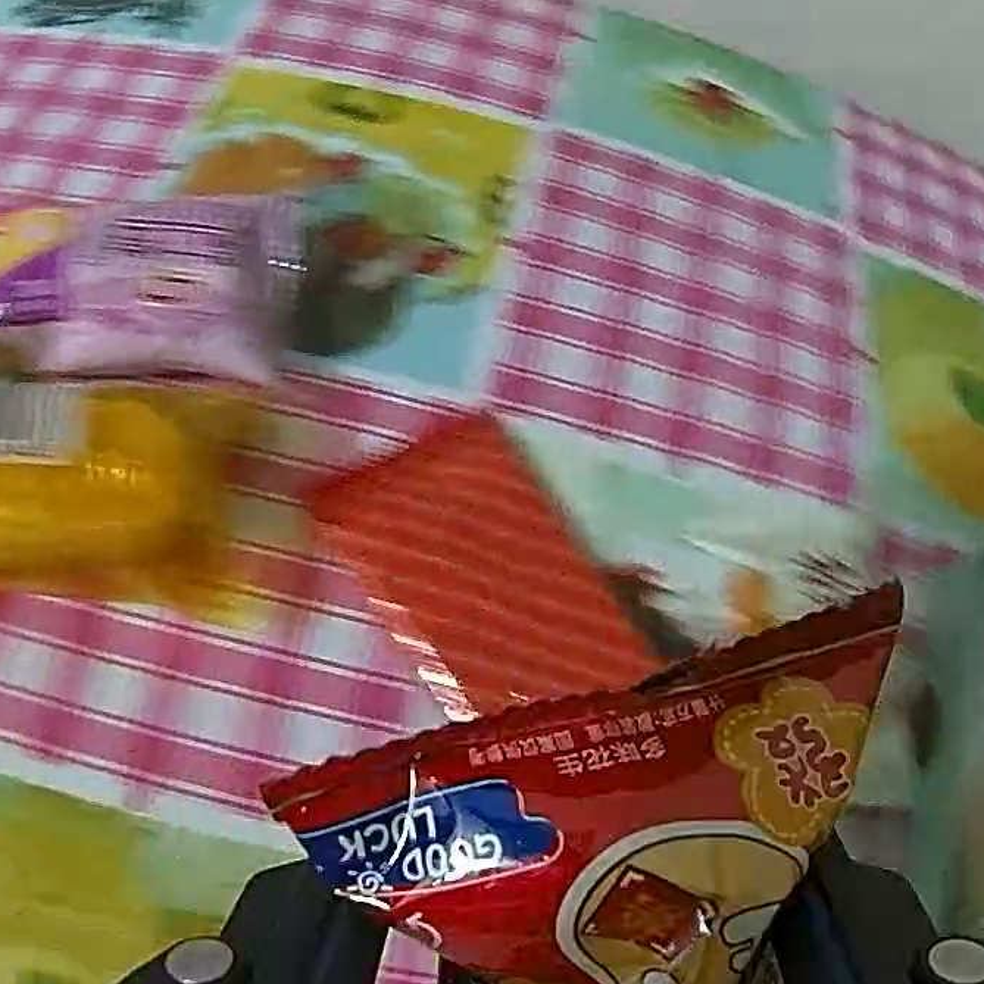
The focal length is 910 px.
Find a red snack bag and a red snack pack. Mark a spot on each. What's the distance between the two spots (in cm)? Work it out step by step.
Red snack bag: pixel (455, 536), depth: about 22.9 cm
Red snack pack: pixel (593, 861), depth: about 8.3 cm
Offset in the image plane: about 4.7 cm
Depth offset = 22.9 - 8.3 = 14.6 cm
Distance = sqrt(offset in the image plane^2 + depth offset^2) = sqrt(4.7^2 + 14.6^2) = 15.3 cm
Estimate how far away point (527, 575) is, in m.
0.231
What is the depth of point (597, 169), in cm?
29.7
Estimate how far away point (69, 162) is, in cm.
24.5
